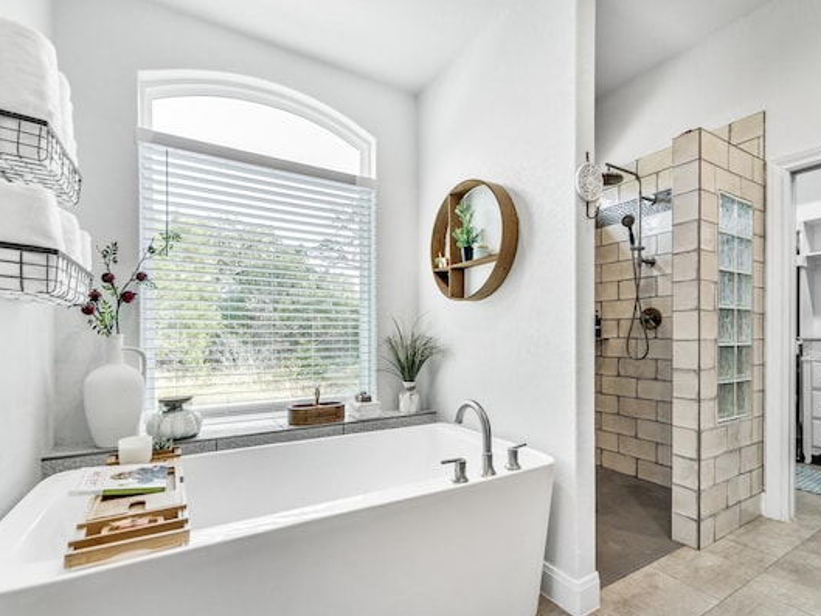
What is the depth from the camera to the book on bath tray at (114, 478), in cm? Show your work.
Opposite edges: (75, 484), (169, 477)
Physical size across the view: about 32.1 cm
Size in pixels = sqrt((169 - 75)^2 + (484 - 477)^2) = 94 px
Focal length: about 420 px
Depth = focal length * physical size / size in pixels = 420 * 32.1 / 94 = 143.4 cm
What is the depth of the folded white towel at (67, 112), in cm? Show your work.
Opposite edges: (63, 73), (70, 159)
Physical size across the view: about 28.0 cm
Size in pixels = sqrt((70 - 63)^2 + (159 - 73)^2) = 86 px
Depth = focal length * physical size / size in pixels = 420 * 28.0 / 86 = 136.7 cm
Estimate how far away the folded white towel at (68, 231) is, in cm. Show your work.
Opposite edges: (59, 207), (79, 262)
Physical size across the view: about 18.6 cm
Size in pixels = sqrt((79 - 59)^2 + (262 - 207)^2) = 59 px
Depth = focal length * physical size / size in pixels = 420 * 18.6 / 59 = 132.4 cm
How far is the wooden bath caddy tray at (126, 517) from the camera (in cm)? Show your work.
Opposite edges: (64, 554), (189, 528)
Physical size across the view: about 32.4 cm
Size in pixels = sqrt((189 - 64)^2 + (554 - 528)^2) = 128 px
Depth = focal length * physical size / size in pixels = 420 * 32.4 / 128 = 106.3 cm
